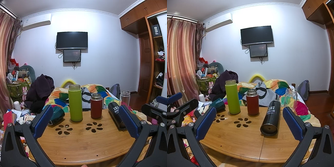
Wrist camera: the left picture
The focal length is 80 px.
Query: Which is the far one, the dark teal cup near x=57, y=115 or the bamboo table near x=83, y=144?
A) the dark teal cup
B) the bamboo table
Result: A
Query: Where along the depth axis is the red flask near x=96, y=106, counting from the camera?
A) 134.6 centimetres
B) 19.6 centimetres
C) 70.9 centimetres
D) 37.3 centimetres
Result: D
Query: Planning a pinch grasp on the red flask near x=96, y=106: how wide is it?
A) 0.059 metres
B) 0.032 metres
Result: A
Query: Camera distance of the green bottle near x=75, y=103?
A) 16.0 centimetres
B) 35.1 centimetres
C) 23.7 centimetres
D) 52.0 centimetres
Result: B
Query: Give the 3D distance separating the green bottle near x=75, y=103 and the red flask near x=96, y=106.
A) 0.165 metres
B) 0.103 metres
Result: B
